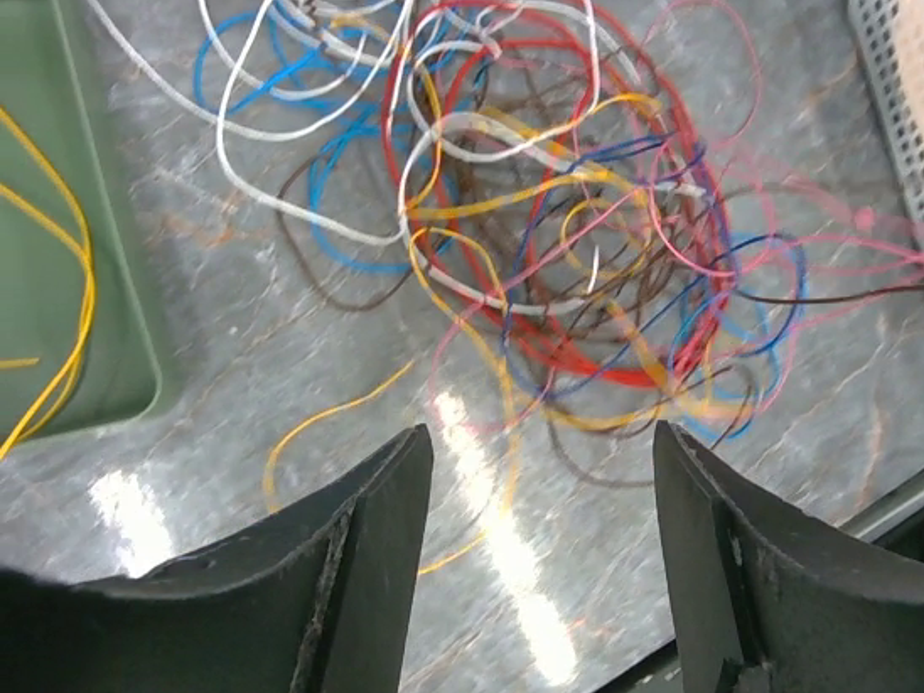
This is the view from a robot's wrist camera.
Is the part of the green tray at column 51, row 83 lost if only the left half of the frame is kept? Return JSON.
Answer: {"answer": "no"}
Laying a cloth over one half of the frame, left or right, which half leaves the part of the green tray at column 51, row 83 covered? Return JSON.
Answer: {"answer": "left"}
